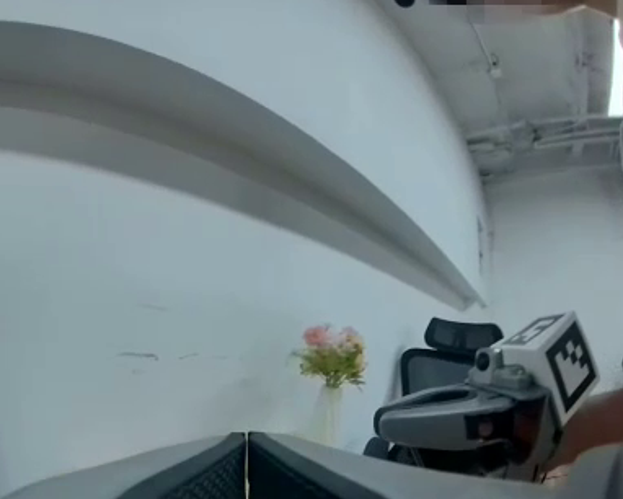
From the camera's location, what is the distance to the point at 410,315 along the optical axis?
4.184ft

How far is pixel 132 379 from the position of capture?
339 millimetres

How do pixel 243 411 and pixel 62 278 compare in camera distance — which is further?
pixel 243 411

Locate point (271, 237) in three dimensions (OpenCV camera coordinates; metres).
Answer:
(-0.102, -0.033, 0.642)

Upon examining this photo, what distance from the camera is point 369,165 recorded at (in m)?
0.731

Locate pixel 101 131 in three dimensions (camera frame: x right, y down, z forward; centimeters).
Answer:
(-38.2, -26.0, 36.9)

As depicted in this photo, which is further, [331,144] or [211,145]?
[331,144]

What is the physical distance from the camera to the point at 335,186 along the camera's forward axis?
76.0 cm

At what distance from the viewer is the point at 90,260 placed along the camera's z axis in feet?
1.078

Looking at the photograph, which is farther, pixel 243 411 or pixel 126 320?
pixel 243 411

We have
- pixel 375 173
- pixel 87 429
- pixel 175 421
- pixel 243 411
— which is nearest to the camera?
pixel 87 429

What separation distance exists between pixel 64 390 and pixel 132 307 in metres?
0.207

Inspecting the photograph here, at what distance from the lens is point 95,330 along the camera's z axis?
0.311 meters

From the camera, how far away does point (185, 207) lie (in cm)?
48.1

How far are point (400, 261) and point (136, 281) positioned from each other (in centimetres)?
112.1

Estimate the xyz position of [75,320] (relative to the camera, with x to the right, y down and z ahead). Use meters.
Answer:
(-0.401, 0.101, 0.289)

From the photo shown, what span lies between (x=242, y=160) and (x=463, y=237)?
5.580 ft

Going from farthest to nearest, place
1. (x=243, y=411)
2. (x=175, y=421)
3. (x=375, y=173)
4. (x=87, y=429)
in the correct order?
(x=375, y=173) → (x=243, y=411) → (x=175, y=421) → (x=87, y=429)

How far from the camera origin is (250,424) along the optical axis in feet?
1.671

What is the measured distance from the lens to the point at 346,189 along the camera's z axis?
30.49 inches

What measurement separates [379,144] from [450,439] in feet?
2.707

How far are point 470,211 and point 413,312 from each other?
133.8cm

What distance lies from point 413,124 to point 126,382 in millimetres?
1444
